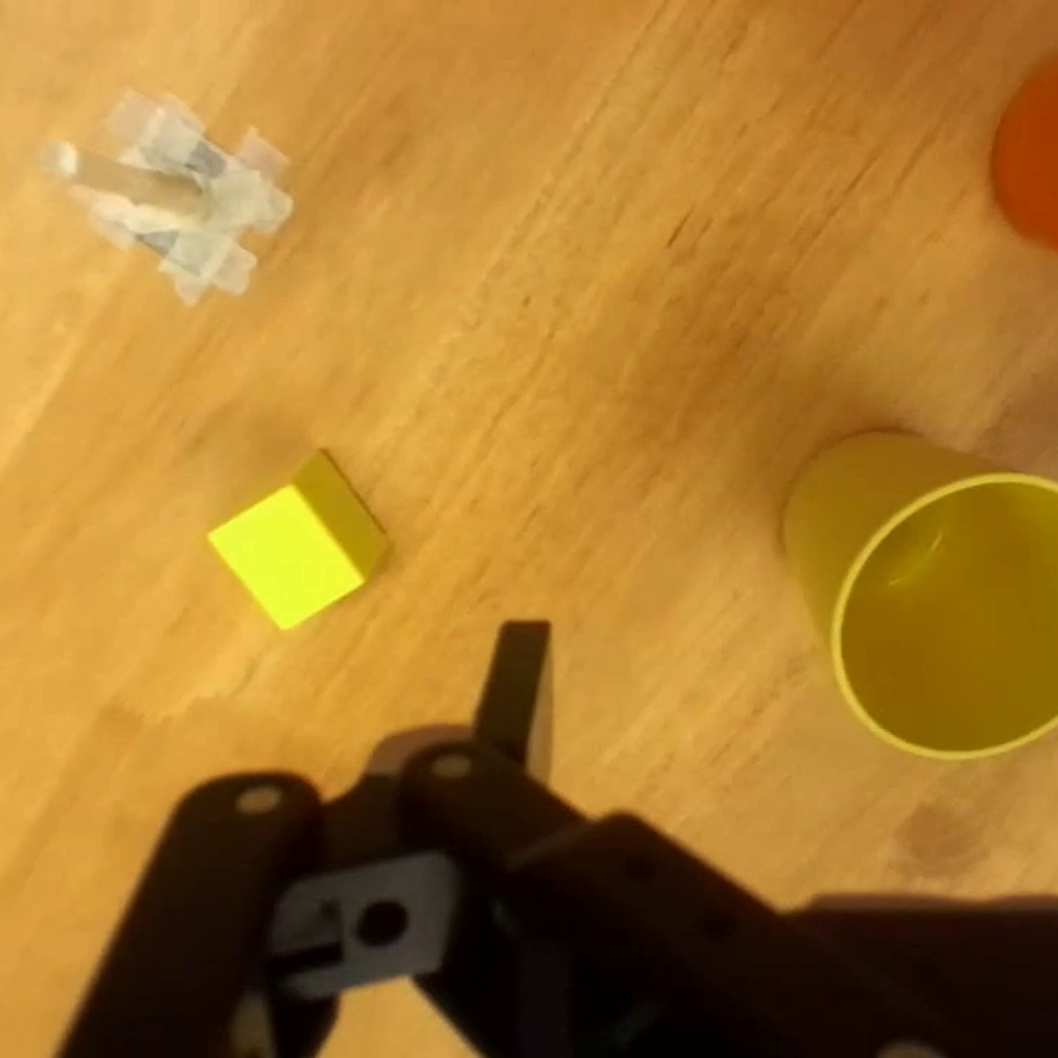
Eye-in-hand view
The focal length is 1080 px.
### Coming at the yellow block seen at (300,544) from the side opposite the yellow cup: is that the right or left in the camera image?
left

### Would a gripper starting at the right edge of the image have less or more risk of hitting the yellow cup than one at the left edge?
more

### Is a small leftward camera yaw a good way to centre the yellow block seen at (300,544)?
yes

